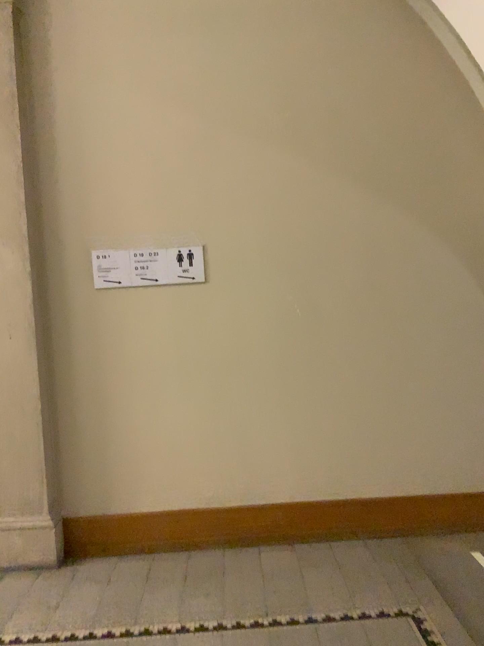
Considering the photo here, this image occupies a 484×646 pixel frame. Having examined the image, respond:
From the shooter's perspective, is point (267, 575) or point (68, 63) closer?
point (267, 575)

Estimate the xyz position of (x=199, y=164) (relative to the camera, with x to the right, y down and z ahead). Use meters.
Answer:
(-0.24, -0.86, 3.03)

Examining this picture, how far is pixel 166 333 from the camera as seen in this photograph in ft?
10.1

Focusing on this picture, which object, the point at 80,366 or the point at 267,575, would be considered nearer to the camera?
the point at 267,575

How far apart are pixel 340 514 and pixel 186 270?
65.2 inches

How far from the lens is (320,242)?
3.06 meters

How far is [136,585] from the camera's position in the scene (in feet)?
8.80

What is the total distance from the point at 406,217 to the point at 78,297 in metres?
1.92

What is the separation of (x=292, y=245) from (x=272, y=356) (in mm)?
646

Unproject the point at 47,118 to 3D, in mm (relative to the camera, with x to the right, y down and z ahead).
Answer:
(-1086, -1109, 3012)

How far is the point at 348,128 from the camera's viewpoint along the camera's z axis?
3.03 m

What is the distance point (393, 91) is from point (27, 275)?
7.48 feet

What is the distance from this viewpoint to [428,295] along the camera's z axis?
3070 mm

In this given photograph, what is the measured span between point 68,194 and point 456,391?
2489 millimetres

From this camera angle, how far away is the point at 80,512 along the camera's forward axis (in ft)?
10.2

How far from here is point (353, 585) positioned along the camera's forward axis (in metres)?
2.61

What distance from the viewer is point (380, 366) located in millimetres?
3090

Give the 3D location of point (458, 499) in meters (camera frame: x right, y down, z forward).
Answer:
(1.25, 1.06, 3.08)

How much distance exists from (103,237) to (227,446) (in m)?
1.39

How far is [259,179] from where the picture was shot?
3037 millimetres
